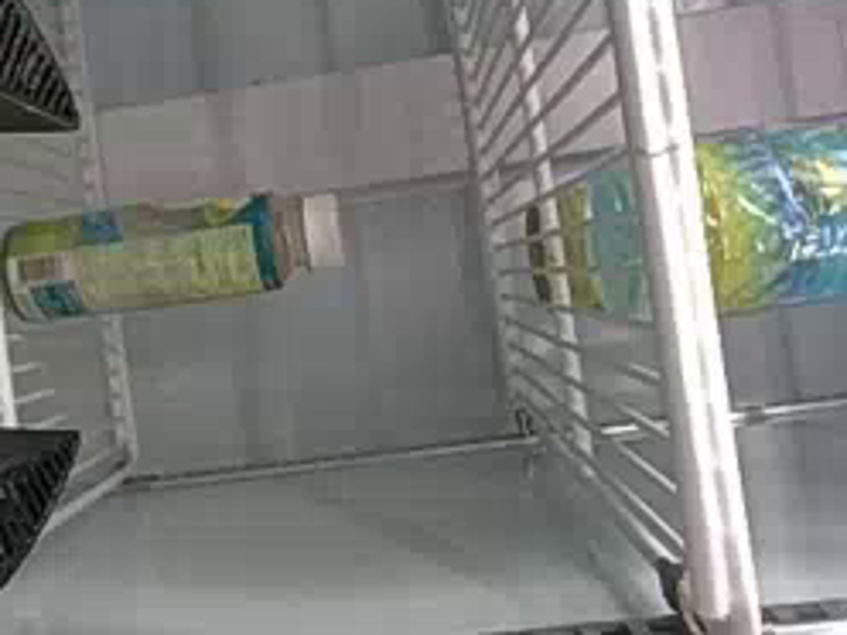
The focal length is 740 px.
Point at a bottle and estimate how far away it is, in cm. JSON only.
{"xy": [124, 257], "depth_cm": 38.1}
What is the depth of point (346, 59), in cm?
54.7
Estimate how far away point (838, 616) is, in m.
0.215
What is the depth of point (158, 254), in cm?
37.9
